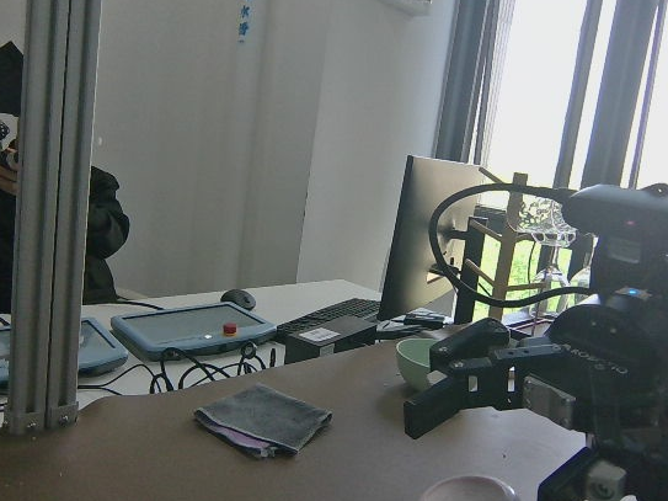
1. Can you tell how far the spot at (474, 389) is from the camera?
32.0 cm.
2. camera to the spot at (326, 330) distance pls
120.5 cm.
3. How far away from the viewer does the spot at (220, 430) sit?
65.5 cm.
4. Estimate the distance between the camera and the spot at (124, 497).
52.5 cm.
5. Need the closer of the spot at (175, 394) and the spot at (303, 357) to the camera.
The spot at (175, 394).
